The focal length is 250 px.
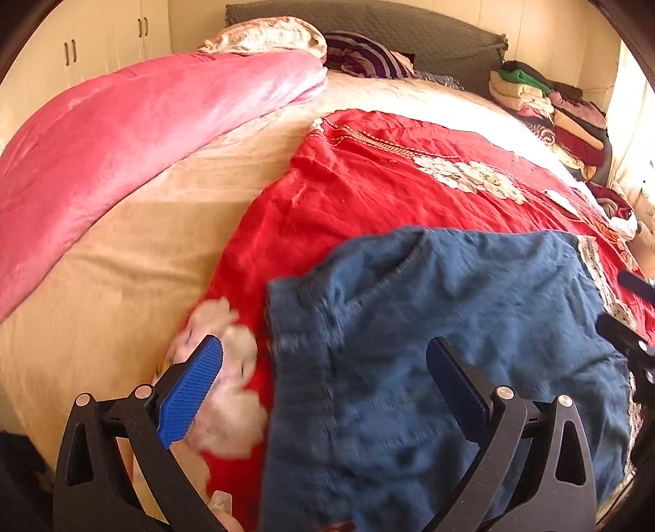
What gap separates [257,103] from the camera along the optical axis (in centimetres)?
43.2

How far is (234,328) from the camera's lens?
0.16m

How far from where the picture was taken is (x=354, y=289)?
172mm

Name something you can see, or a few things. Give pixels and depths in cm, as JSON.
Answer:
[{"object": "pants", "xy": [450, 327], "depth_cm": 16.1}, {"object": "bedspread", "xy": [369, 180], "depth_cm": 27.3}, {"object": "bed", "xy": [135, 262], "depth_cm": 21.3}]

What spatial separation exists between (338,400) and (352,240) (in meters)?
0.11

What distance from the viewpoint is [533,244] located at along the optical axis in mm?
214

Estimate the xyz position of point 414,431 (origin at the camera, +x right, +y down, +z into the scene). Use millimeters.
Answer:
(53, 97, 121)

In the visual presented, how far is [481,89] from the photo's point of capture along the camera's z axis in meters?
1.23

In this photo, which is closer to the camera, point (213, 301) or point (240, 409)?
point (240, 409)

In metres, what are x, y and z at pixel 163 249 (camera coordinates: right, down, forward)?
(-0.171, -0.022, 0.225)

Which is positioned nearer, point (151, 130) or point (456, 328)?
point (456, 328)

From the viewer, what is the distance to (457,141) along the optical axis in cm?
41.9

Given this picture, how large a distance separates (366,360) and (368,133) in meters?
0.38

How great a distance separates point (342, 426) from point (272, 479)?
0.164ft

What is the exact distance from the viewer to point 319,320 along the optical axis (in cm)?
15.6

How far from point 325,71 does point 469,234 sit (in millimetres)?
724

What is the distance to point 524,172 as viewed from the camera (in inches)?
15.47

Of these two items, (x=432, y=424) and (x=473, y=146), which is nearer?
(x=432, y=424)
